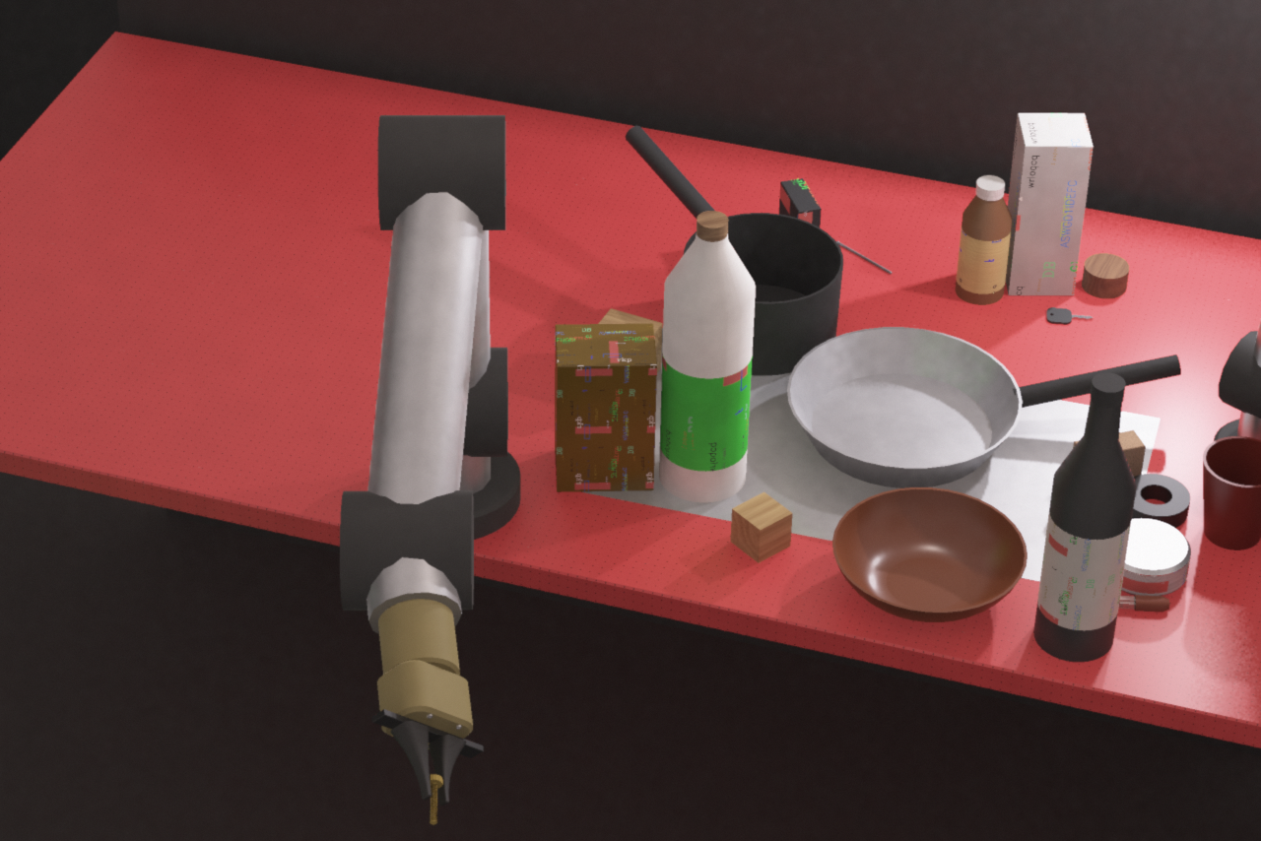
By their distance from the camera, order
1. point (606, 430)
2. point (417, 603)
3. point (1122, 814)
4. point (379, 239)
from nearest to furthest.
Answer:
point (417, 603), point (606, 430), point (379, 239), point (1122, 814)

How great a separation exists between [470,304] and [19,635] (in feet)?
5.001

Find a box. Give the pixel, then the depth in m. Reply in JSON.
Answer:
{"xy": [605, 407], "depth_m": 3.033}

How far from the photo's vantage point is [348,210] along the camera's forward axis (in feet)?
11.459

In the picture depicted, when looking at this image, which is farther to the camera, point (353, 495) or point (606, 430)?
point (606, 430)

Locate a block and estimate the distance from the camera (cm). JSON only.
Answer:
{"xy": [761, 527], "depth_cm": 299.2}

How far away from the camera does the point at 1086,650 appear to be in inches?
114.14

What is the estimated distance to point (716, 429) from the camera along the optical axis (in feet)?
9.949

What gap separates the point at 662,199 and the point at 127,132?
25.11 inches

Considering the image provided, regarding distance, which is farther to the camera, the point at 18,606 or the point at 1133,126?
the point at 18,606

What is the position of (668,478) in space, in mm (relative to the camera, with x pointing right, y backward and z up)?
(38, -3090, -58)

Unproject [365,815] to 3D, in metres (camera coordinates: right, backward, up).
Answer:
(-0.330, -3.854, -0.494)

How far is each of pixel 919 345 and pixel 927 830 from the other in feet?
2.767

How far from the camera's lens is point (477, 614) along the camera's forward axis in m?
4.159

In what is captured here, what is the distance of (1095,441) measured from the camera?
2.778 m

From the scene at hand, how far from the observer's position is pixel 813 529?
3.057 m

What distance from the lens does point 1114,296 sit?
3.380 metres

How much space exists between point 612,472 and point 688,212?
515 millimetres

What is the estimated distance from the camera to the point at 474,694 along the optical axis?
4033 millimetres
